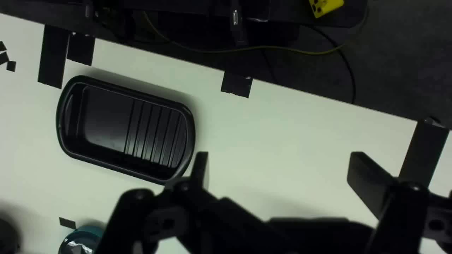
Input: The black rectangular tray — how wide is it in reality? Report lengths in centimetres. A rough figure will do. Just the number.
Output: 15
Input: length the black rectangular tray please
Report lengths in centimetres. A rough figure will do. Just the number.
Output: 26
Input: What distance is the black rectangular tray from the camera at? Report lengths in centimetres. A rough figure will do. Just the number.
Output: 48
